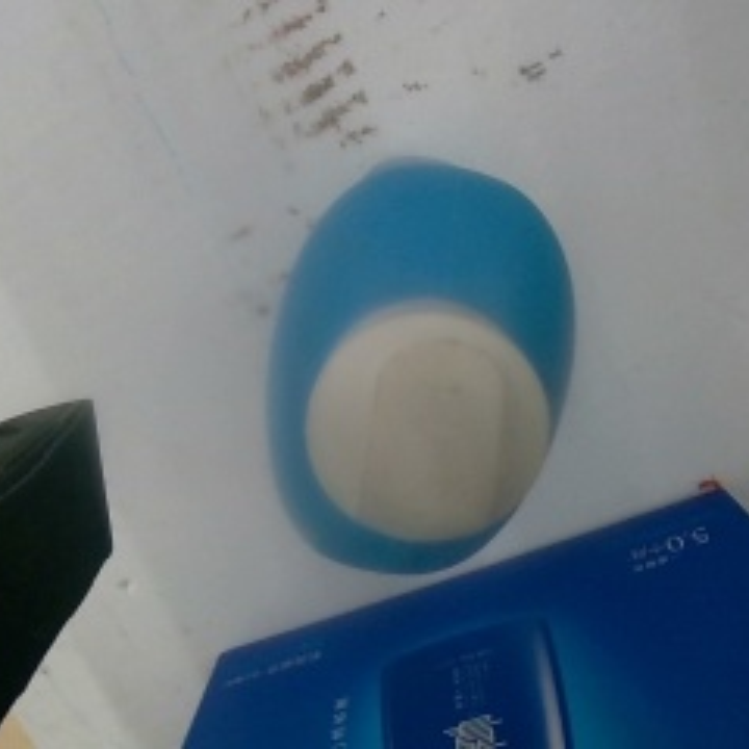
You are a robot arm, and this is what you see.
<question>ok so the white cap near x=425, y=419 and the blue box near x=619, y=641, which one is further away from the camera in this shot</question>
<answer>The blue box lies farther out.</answer>
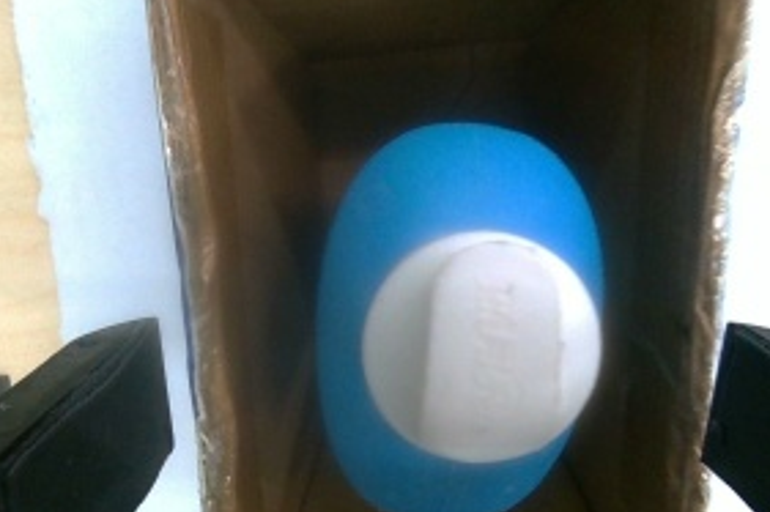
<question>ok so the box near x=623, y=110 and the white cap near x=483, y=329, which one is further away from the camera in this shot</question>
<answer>The box lies farther out.</answer>
